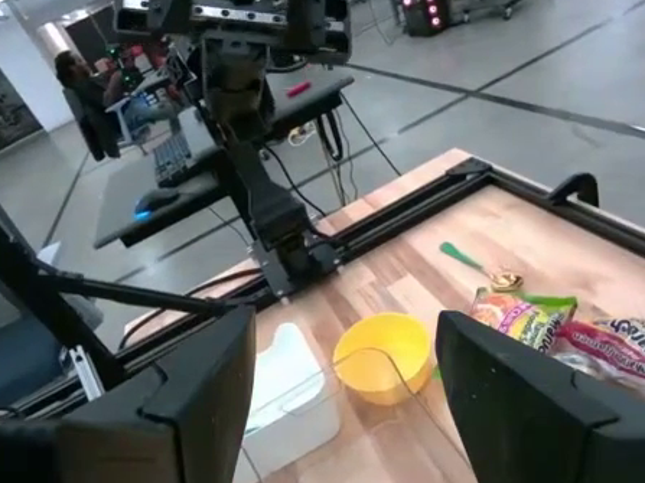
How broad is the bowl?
11.5 cm
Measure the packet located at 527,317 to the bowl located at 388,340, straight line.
16.4 cm
